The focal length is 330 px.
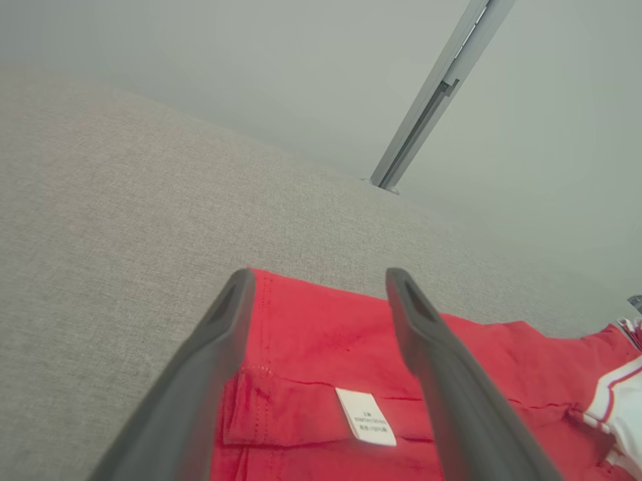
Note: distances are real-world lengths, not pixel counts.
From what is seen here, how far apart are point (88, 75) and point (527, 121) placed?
0.924 meters

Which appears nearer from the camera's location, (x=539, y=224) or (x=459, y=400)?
(x=459, y=400)

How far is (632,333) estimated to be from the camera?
41.7 cm

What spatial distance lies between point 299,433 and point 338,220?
219 mm

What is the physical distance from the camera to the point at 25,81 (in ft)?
1.076

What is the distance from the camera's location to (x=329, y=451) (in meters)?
0.156

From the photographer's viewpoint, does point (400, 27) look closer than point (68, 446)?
No

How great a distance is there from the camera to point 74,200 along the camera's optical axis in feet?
0.743

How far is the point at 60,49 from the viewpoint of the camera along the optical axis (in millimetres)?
623

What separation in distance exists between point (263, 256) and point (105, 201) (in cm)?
11.9

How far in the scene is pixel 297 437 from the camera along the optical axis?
0.150m

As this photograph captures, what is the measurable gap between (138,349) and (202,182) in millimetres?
168

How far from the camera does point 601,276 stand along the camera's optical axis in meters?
1.005

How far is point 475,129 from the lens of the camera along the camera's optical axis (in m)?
0.740

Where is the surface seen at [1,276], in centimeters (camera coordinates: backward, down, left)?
(-17.1, 1.9, 17.3)

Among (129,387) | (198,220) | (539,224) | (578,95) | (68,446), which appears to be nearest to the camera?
(68,446)

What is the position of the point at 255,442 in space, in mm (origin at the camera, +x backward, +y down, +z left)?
(-145, 93, 30)

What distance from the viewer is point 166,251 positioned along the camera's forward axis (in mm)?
223

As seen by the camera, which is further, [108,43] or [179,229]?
[108,43]

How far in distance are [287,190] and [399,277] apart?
26.2 cm

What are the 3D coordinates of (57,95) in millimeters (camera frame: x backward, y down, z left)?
(-328, -146, 264)

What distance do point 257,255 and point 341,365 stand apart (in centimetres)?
10.6

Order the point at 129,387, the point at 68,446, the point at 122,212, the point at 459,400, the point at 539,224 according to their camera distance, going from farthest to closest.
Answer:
the point at 539,224
the point at 122,212
the point at 129,387
the point at 68,446
the point at 459,400
